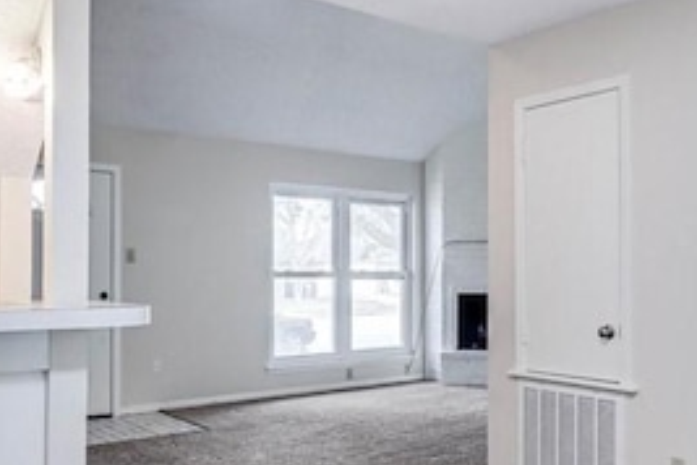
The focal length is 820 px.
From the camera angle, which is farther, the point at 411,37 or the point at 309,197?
the point at 309,197

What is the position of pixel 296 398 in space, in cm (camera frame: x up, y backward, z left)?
(-148, -737, 43)

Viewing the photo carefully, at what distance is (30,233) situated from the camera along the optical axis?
139 inches

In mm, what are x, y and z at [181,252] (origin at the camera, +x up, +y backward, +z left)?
(-186, -7174, 1336)

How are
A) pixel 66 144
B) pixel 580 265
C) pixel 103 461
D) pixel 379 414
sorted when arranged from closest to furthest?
pixel 66 144
pixel 580 265
pixel 103 461
pixel 379 414

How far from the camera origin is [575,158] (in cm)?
358

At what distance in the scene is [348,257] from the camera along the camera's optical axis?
26.9ft

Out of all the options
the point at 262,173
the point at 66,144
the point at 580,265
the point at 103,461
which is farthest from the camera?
the point at 262,173

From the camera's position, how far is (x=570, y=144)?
11.8 feet

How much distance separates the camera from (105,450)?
5.29m

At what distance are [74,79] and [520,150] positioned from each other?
1.94 m

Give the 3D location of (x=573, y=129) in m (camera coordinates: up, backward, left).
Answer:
(0.46, -3.60, -1.01)

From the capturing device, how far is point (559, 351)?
11.9ft

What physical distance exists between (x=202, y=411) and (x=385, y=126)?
3.04 metres

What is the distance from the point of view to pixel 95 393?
259 inches

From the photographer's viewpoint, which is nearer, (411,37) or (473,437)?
(473,437)

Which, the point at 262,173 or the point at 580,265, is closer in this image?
the point at 580,265

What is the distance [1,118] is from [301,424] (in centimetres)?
337

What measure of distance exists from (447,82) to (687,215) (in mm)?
4384

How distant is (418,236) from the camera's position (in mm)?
8656

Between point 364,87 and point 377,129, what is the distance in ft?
2.65

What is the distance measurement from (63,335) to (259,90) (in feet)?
13.9

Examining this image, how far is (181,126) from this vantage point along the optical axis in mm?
7141
